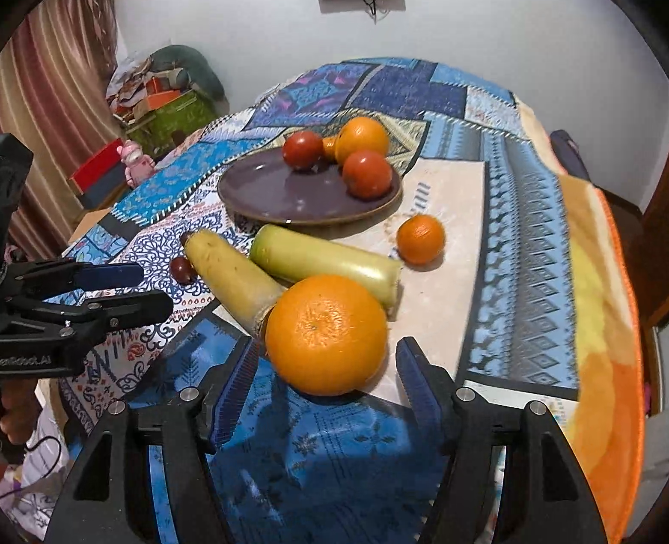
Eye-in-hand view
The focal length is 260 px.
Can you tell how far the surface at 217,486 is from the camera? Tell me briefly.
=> Around 3.6 inches.
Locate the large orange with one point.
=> 327,334
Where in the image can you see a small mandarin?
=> 420,239
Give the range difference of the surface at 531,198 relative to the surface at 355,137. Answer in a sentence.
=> Depth difference is -2.4 inches.
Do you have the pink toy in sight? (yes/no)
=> Yes.
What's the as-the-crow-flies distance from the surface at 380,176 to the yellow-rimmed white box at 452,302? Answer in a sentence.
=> The camera can't see the yellow-rimmed white box from here.
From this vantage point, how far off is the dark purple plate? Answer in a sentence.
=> The camera is 10.2 inches from the dark purple plate.
